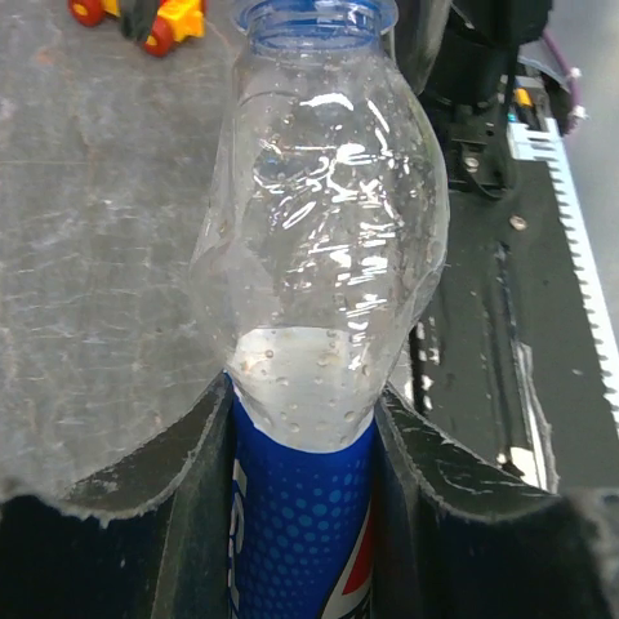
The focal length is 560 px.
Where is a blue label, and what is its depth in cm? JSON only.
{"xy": [299, 535], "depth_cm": 9.6}
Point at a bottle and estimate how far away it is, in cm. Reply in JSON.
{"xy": [319, 258], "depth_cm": 8.4}
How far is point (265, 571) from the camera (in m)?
0.10
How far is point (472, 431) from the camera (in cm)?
31.5
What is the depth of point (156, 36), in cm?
41.8
